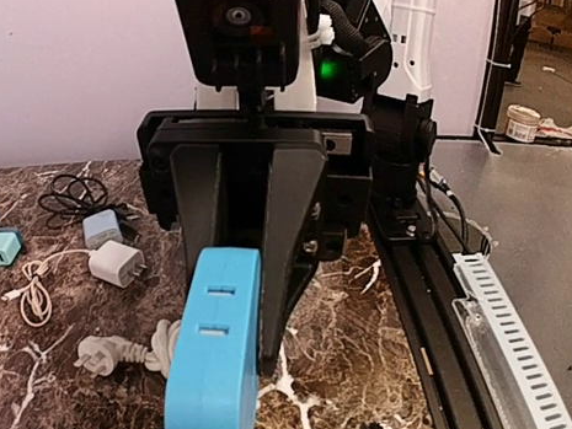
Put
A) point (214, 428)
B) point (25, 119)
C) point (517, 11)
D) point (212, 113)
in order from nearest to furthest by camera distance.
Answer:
point (214, 428)
point (212, 113)
point (517, 11)
point (25, 119)

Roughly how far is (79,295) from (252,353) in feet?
1.152

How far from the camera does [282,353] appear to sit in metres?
0.346

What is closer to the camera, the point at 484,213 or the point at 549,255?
the point at 549,255

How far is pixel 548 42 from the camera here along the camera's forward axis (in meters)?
4.765

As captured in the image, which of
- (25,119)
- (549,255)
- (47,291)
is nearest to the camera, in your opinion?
(47,291)

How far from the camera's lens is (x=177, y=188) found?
0.147 meters

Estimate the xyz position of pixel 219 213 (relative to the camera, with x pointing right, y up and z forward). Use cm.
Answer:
(-2.3, 0.0, 14.5)

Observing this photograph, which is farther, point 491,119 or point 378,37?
point 491,119

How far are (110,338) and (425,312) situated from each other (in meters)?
0.288

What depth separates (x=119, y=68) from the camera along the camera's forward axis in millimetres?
639

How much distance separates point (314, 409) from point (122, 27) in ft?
2.017

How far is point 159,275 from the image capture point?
421 mm

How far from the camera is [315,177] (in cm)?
14.9

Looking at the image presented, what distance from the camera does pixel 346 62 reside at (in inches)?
9.87

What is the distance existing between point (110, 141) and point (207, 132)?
0.629m

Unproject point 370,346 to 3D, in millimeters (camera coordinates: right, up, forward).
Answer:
(75, -114, 353)

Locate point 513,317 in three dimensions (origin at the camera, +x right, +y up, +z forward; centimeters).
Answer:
(22.9, -10.1, 37.3)

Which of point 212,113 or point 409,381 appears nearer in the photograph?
point 212,113

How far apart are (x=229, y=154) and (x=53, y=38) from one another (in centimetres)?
63.5

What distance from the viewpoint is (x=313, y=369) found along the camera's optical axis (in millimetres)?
332

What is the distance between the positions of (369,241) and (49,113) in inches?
23.57

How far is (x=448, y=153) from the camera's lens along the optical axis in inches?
26.92
